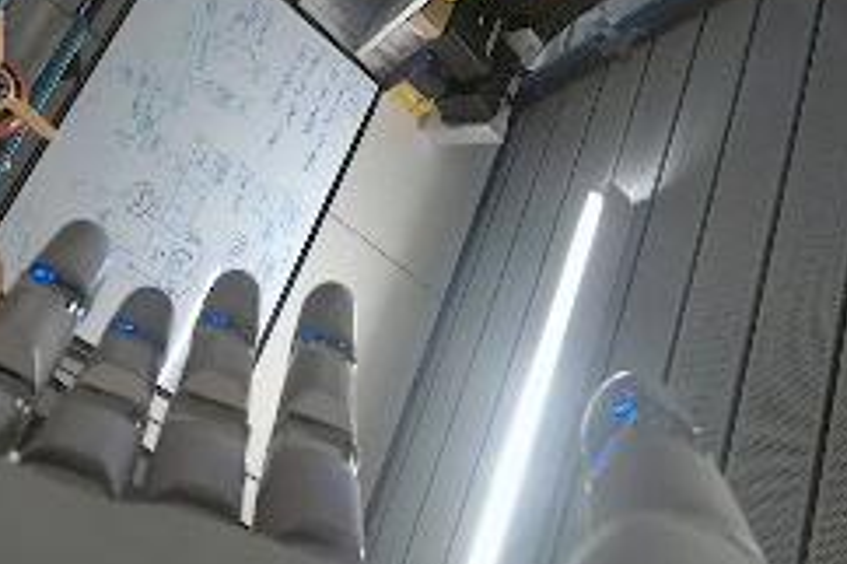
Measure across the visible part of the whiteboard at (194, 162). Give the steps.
Physical size ≈ 71.6 cm
Opposite edges: (80, 94), (309, 231)
Size in pixels = sqrt((309 - 80)^2 + (231 - 94)^2) = 267 px
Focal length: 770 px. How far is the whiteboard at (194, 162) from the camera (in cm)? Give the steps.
Distance = focal length * physical size / size in pixels = 770 * 71.6 / 267 = 206.5 cm
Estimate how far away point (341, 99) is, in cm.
237.4
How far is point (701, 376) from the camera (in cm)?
180.3
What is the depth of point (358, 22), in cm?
244.4
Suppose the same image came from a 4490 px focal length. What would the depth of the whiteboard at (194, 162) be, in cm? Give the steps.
Distance = focal length * physical size / size in pixels = 4490 * 71.6 / 267 = 1204.1 cm
